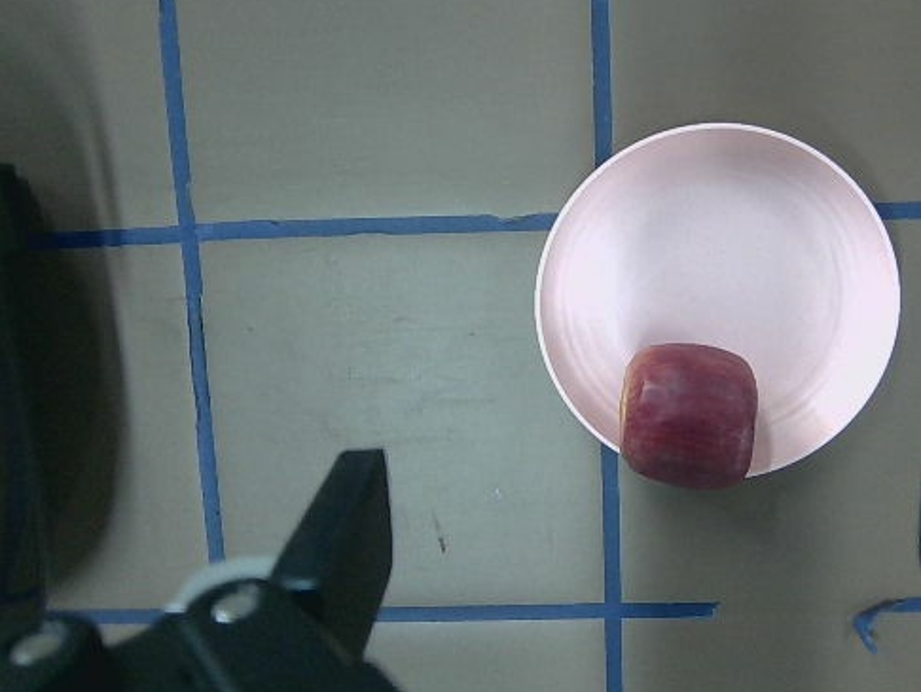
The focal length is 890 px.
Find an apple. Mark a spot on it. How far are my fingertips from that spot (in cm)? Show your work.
Where the fingertips would meet: at (653, 471), depth ≈ 15.9 cm
Apple: at (688, 414), depth ≈ 43.8 cm
Forward = object depth - fingertip depth = 43.8 - 15.9 = 27.9 cm
Right of the fingertips ≈ 3.7 cm
Down from the fingertips ≈ 4.0 cm
Total distance = sqrt(forward^2 + right^2 + down^2) = sqrt(27.9^2 + 3.7^2 + 4.0^2) = 28.4 cm
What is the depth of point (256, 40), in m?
0.485
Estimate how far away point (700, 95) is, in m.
0.486
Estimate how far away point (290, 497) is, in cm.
52.5
